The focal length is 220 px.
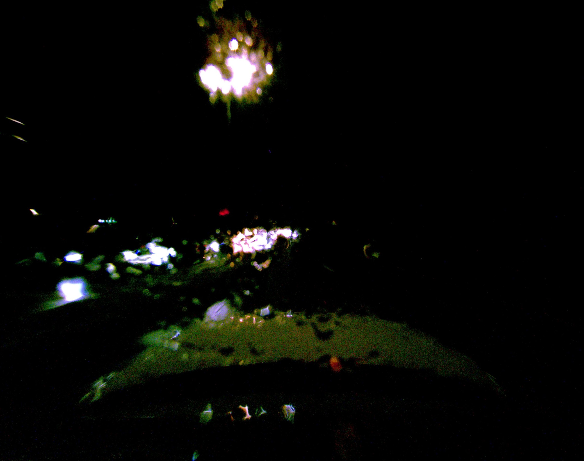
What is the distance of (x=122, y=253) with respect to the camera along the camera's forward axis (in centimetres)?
871

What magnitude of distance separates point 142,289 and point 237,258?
706cm

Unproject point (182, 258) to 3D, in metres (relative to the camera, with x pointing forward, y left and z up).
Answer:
(10.38, 5.41, -1.38)

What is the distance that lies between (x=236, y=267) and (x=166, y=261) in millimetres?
3101

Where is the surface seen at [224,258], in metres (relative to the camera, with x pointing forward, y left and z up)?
(12.56, 4.09, -1.66)

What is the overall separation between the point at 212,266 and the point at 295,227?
190ft

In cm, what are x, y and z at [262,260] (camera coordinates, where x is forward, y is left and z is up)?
(1207, 184, -171)

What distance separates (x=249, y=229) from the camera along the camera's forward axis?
10515mm

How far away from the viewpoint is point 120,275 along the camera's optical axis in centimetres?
865

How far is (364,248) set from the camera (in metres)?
16.7

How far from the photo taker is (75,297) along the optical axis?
559 centimetres

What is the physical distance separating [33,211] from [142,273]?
29.4 meters

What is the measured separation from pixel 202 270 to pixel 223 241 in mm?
8312

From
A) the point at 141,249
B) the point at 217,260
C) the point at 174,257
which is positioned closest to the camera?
the point at 141,249

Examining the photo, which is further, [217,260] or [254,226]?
[217,260]

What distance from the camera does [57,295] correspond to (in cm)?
571

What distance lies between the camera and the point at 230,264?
393 inches

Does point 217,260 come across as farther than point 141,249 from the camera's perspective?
Yes

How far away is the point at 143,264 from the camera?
29.4ft

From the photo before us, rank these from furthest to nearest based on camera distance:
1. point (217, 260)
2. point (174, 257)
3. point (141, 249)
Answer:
point (217, 260) > point (174, 257) > point (141, 249)

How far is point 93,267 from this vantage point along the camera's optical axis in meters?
9.65

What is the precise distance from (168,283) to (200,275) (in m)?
1.29
